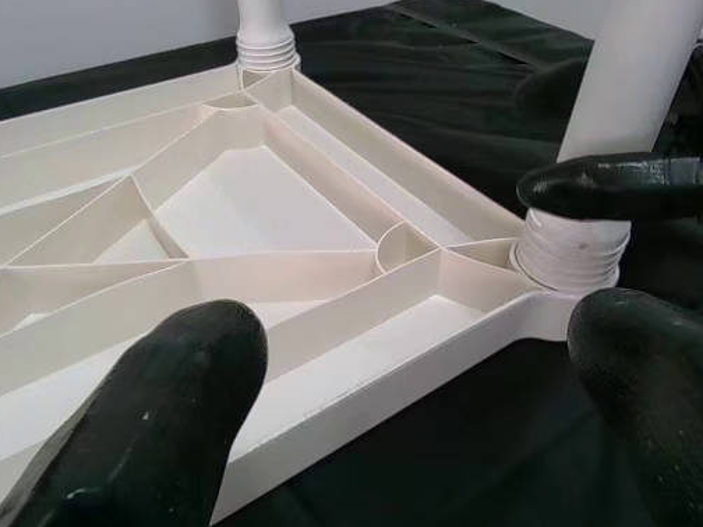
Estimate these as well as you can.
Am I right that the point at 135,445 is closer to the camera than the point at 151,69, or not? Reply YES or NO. YES
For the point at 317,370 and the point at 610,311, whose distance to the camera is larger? the point at 317,370
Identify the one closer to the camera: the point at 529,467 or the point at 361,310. the point at 529,467
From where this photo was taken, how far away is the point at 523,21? approximately 58 cm
